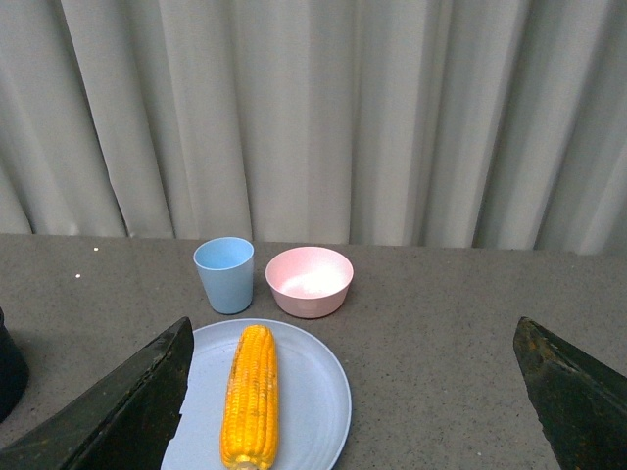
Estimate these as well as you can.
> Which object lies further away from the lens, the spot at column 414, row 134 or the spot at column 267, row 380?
spot at column 414, row 134
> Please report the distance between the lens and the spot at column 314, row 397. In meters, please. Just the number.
0.404
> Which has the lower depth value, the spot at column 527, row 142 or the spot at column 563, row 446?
spot at column 563, row 446
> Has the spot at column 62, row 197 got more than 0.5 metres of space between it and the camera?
yes
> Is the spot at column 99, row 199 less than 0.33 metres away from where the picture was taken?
no
